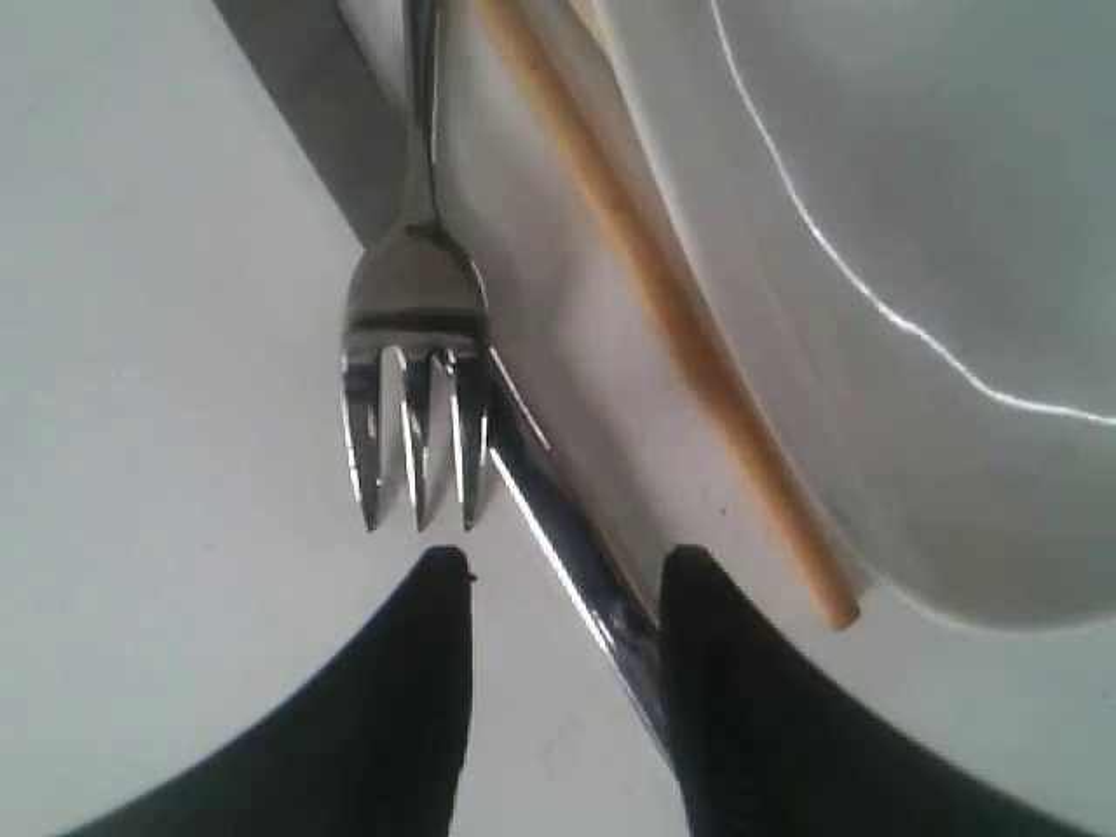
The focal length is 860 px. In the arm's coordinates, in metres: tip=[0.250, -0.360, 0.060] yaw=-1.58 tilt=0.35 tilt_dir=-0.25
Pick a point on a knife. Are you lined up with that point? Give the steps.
Knife: at (555, 497)
Going straight down, the gripper lands at: (550, 559)
Offset right in the image ≈ 0.001 m
Offset up in the image ≈ 0.011 m
Image right, in the arm's axes = (cos(yaw), sin(yaw)) = (cos(-1.58), sin(-1.58)) = (-0.009, -1.000)
Image up, in the arm's axes = (-sin(yaw), cos(yaw)) = (1.000, -0.009)
Move = offset right × image right + offset up × image up = 0.001 × (-0.009, -1.000) + 0.011 × (1.000, -0.009) = (0.011, -0.001) m
Target = tip + move = (0.250, -0.360) + (0.011, -0.001) = (0.261, -0.361) m
Distance to move = √(0.011² + (-0.001)²) = 0.011 m
Lined up (within 0.02 m)? 0.011 < 0.02, so yes
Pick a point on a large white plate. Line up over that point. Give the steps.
Large white plate: at (907, 244)
Going straight down, the gripper lands at: (550, 559)
Offset right in the image ≈ 0.063 m
Offset up in the image ≈ 0.056 m
Image right, in the arm's axes = (cos(yaw), sin(yaw)) = (cos(-1.58), sin(-1.58)) = (-0.009, -1.000)
Image up, in the arm's axes = (-sin(yaw), cos(yaw)) = (1.000, -0.009)
Move = offset right × image right + offset up × image up = 0.063 × (-0.009, -1.000) + 0.056 × (1.000, -0.009) = (0.055, -0.064) m
Target = tip + move = (0.250, -0.360) + (0.055, -0.064) = (0.305, -0.424) m
Distance to move = √(0.055² + (-0.064)²) = 0.084 m
Lined up already (within 0.02 m)? 0.084 ≥ 0.02, so no
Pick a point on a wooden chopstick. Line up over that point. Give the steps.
Wooden chopstick: at (672, 306)
Going straight down, the gripper lands at: (550, 559)
Offset right in the image ≈ 0.022 m
Offset up in the image ≈ 0.044 m
Image right, in the arm's axes = (cos(yaw), sin(yaw)) = (cos(-1.58), sin(-1.58)) = (-0.009, -1.000)
Image up, in the arm's axes = (-sin(yaw), cos(yaw)) = (1.000, -0.009)
Move = offset right × image right + offset up × image up = 0.022 × (-0.009, -1.000) + 0.044 × (1.000, -0.009) = (0.044, -0.022) m
Target = tip + move = (0.250, -0.360) + (0.044, -0.022) = (0.294, -0.382) m
Distance to move = √(0.044² + (-0.022)²) = 0.049 m
Lined up already (within 0.02 m)? 0.049 ≥ 0.02, so no
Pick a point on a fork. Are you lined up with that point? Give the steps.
Fork: at (415, 333)
Going straight down, the gripper lands at: (550, 559)
Offset right in the image ≈ -0.022 m
Offset up in the image ≈ 0.039 m
Image right, in the arm's axes = (cos(yaw), sin(yaw)) = (cos(-1.58), sin(-1.58)) = (-0.009, -1.000)
Image up, in the arm's axes = (-sin(yaw), cos(yaw)) = (1.000, -0.009)
Move = offset right × image right + offset up × image up = -0.022 × (-0.009, -1.000) + 0.039 × (1.000, -0.009) = (0.039, 0.022) m
Target = tip + move = (0.250, -0.360) + (0.039, 0.022) = (0.289, -0.338) m
Distance to move = √(0.039² + 0.022²) = 0.045 m
Lined up (within 0.02 m)? 0.045 ≥ 0.02, so no
